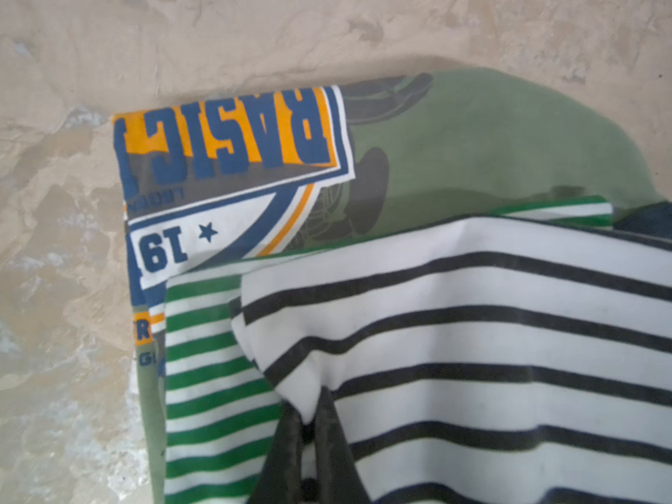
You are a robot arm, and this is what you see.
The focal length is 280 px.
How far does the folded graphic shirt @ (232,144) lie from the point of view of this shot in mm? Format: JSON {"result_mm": 116}
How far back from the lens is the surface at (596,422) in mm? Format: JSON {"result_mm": 109}
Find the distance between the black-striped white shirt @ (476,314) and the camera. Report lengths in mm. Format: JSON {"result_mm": 107}
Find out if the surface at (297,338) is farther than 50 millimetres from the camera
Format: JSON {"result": true}
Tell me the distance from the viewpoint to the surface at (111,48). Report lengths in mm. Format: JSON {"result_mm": 142}
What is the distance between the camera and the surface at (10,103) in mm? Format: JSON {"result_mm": 126}
